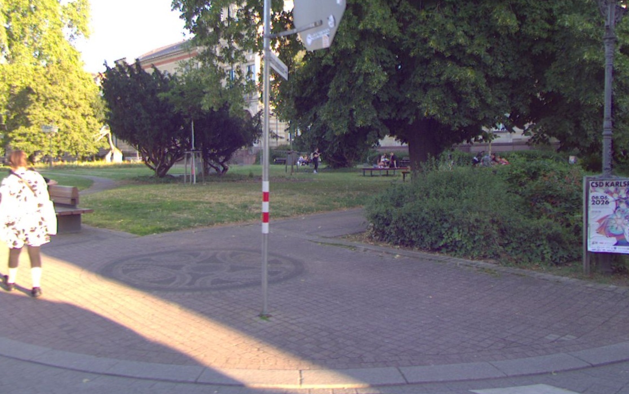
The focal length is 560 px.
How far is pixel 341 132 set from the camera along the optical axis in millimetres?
15342

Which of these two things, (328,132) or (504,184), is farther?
(328,132)

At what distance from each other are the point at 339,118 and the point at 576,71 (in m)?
5.67

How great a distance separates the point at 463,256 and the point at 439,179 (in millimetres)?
1731

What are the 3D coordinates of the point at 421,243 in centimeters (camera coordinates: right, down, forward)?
(165, 68, 896)

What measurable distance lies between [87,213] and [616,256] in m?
10.6

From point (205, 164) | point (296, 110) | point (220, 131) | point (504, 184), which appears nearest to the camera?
point (504, 184)

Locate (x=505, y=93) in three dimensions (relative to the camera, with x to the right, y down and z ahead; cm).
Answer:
(491, -257, 1481)

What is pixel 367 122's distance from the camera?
14.6 meters

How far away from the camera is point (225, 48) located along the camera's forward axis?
49.4 feet

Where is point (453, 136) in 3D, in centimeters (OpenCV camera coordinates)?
(424, -182, 1759)

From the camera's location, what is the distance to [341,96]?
1545 cm

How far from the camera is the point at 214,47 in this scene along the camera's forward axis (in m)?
15.5

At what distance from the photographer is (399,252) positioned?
28.1 feet

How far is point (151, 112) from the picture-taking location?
74.6 ft

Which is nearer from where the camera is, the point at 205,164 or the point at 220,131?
the point at 220,131

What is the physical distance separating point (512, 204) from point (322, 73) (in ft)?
31.8

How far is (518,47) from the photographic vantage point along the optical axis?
14.8 meters

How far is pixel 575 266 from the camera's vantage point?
294 inches

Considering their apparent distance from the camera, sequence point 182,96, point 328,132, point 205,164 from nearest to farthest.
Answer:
point 328,132 → point 182,96 → point 205,164

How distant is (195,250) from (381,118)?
34.2 ft

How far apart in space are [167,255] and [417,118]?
34.8 feet

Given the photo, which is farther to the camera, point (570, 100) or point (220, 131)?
point (220, 131)
